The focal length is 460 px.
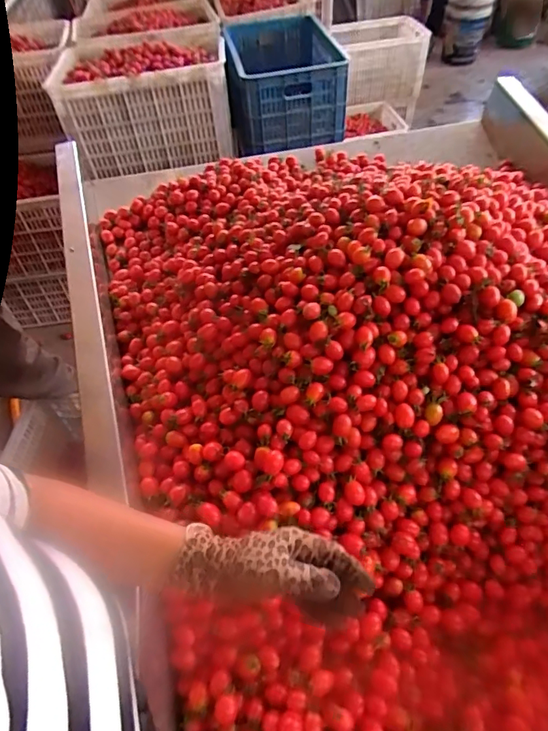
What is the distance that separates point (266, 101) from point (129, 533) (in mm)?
1366

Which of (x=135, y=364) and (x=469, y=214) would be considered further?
(x=135, y=364)

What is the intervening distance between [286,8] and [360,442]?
1670 mm

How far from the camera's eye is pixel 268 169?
1099mm

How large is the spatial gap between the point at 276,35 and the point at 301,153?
773 mm

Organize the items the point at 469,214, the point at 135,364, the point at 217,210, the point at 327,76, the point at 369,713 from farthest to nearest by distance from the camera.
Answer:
1. the point at 327,76
2. the point at 217,210
3. the point at 135,364
4. the point at 469,214
5. the point at 369,713

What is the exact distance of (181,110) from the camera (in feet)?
4.639

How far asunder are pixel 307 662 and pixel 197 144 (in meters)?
1.434

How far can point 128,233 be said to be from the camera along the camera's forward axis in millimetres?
1014

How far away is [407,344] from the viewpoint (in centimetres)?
64.5

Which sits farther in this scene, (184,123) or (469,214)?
(184,123)

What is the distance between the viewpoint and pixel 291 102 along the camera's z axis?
55.58 inches

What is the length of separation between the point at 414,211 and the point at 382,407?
0.290 metres

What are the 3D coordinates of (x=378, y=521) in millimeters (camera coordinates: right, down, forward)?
(134, 199, 594)

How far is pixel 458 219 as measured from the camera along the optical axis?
67.1 cm

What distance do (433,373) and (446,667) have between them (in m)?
0.361

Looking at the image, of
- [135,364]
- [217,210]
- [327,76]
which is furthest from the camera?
[327,76]

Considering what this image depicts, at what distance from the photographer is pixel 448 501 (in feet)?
2.034

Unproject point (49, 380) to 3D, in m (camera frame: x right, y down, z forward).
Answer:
(-0.571, 0.037, 1.183)

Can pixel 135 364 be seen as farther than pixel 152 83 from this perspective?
No

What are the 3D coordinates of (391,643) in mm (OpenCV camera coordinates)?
(144, 340, 569)

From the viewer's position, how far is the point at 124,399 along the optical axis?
2.402 ft

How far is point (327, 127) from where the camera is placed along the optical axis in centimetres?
150.1
